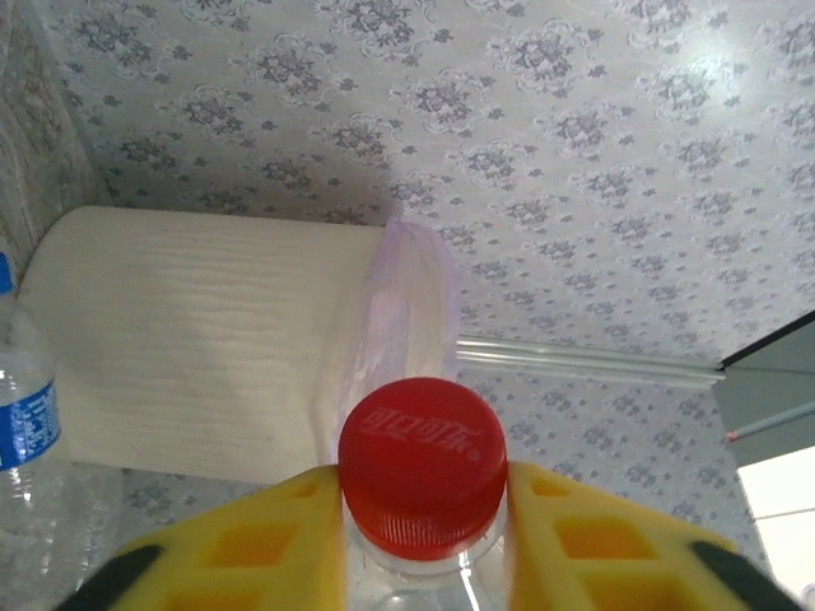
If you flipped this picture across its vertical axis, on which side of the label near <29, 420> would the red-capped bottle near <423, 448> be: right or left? Left.
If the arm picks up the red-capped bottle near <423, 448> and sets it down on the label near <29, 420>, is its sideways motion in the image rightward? No.
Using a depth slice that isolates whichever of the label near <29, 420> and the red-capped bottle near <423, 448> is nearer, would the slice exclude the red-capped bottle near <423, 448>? No.
